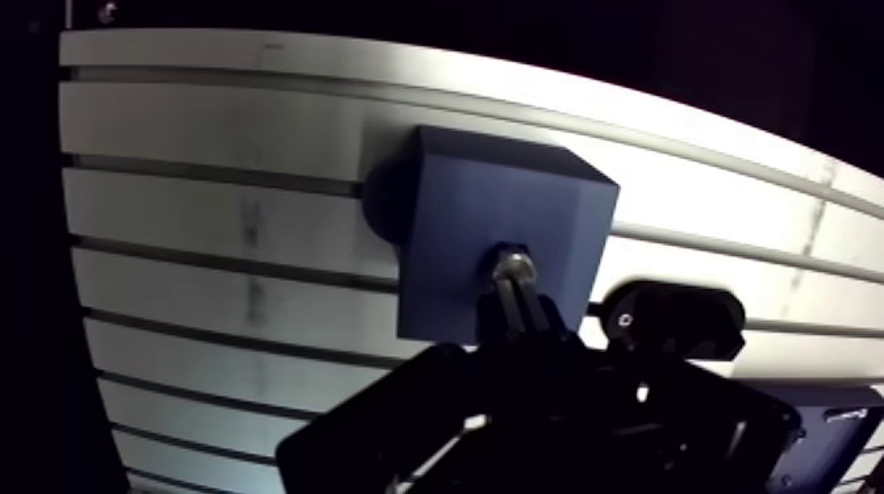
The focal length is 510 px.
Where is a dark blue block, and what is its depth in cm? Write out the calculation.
Position in the image: (511, 191)
Edge pixels: (406, 230), (601, 255)
Size in the image = √((601 - 406)² + (255 - 230)²) = 197 px
True size ≈ 7.5 cm
Distance from the camera = focal length · true size / size in the image = 510 · 7.5 / 197 = 19.4 cm
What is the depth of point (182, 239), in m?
0.254
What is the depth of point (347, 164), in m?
0.242
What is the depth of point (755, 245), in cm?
26.5
